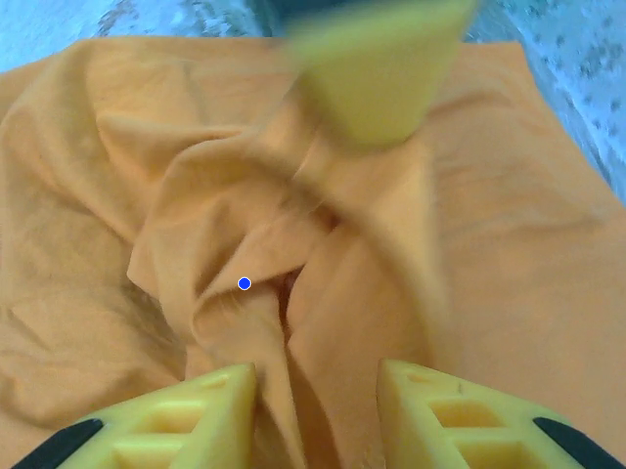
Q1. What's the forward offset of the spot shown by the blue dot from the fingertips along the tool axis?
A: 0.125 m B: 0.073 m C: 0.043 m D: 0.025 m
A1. C: 0.043 m

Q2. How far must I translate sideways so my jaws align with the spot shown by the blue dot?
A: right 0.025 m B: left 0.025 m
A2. B: left 0.025 m

